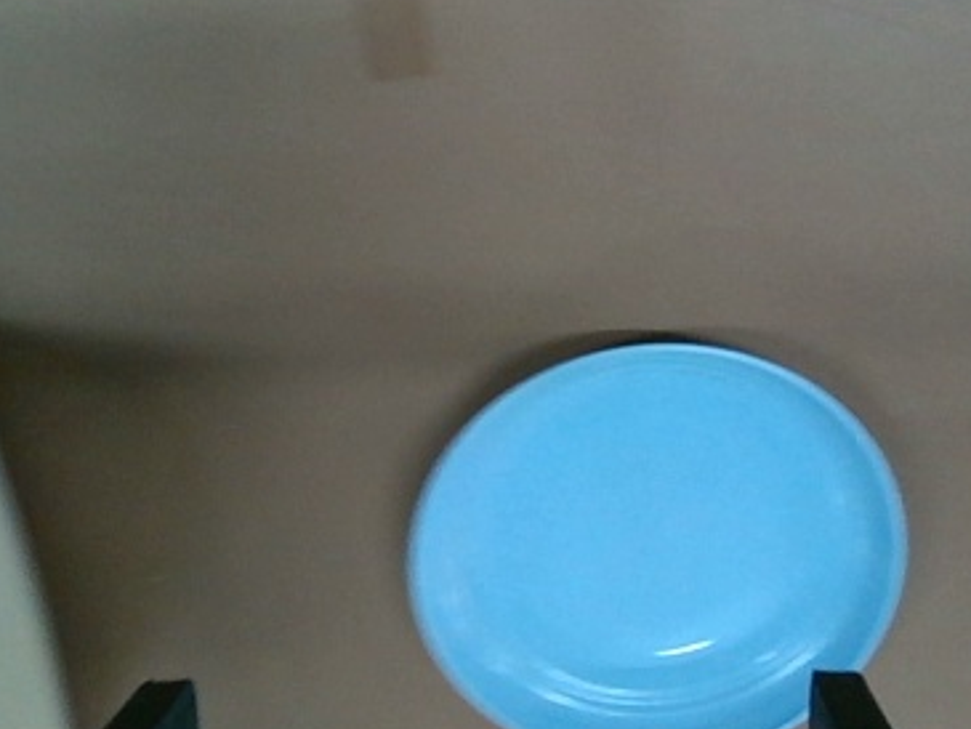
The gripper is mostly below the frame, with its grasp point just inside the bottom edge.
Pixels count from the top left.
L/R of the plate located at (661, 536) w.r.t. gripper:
right
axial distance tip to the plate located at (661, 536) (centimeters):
26.3
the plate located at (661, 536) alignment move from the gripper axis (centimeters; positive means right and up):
4.5, -5.6
